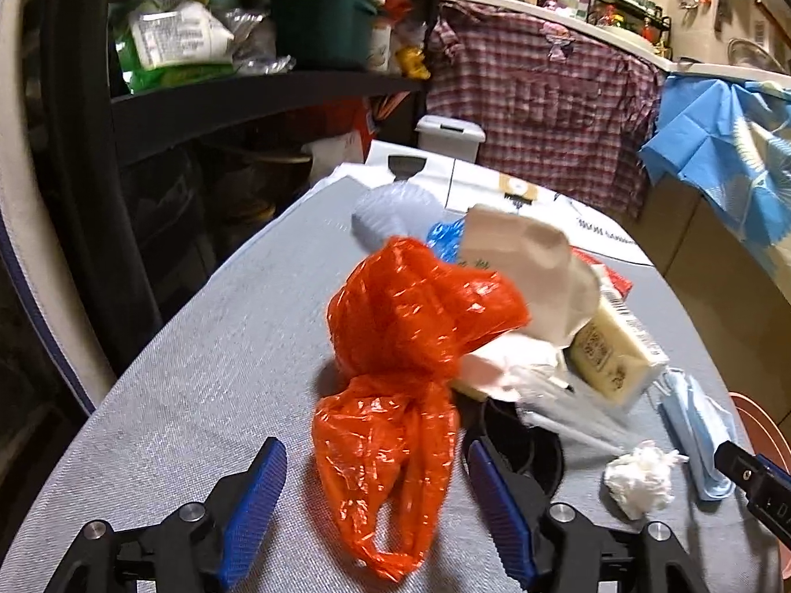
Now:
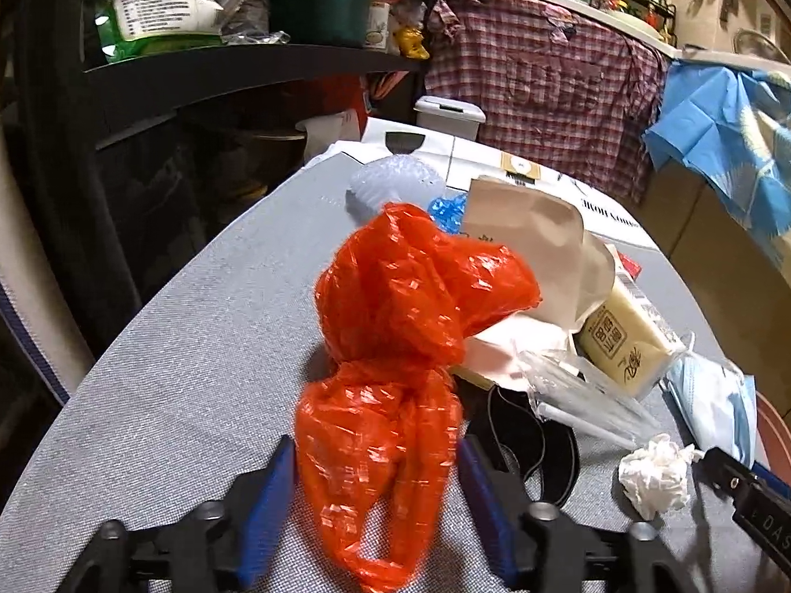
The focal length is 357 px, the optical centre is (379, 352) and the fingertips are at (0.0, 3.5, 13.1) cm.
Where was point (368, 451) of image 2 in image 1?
[378, 453]
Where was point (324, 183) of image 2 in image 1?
[330, 207]
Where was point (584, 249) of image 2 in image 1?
[572, 271]
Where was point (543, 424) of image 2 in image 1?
[530, 430]
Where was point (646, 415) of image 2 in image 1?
[631, 423]
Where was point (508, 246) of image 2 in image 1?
[500, 272]
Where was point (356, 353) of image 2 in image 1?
[365, 369]
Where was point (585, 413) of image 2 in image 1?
[573, 423]
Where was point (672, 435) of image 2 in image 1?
[656, 442]
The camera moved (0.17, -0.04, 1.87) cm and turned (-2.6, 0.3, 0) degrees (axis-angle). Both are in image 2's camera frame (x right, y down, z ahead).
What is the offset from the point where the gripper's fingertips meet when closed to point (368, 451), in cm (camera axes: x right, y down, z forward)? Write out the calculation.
Match in image 1: (378, 453)
Lens distortion: small
With the camera's turn undone = (378, 453) rotated by (2.6, -0.3, 0) degrees = (376, 436)
Parallax in y = 436 - 451 = -15 px
Pixels from centre = 436 - 352 = 84 px
Depth = (focal length × move down - pixels from centre × move ahead) / parallax = (357 × (-0.04) - 84 × 1.87) / (-15) = (-14.28 - 157.08) / (-15) = -171.36 / (-15) = 11.4 cm
Right of the camera = (x - centre x) × depth / focal length = (368 - 379) × 11.4 / 357 = -0.4 cm
Down from the camera = (y - centre y) × depth / focal length = (451 - 352) × 11.4 / 357 = 3.2 cm
Offset = (right, down, depth) - fingertips = (-0.4, 3.2, 11.4) - (0.0, 3.5, 13.1) = (-0.4, -0.3, -1.7) cm
Between the fingers? yes
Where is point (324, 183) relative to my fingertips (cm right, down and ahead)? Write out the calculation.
Match in image 1: (330, 207)
Lens distortion: too large to triangulate
Depth by eye ≈ 30.9 cm
Right of the camera ≈ -5.2 cm
Down from the camera ≈ -16.0 cm
Offset = (right, down, depth) - fingertips = (-5.2, -16.0, 30.9) - (0.0, 3.5, 13.1) = (-5.2, -19.5, 17.8) cm
Between the fingers? no
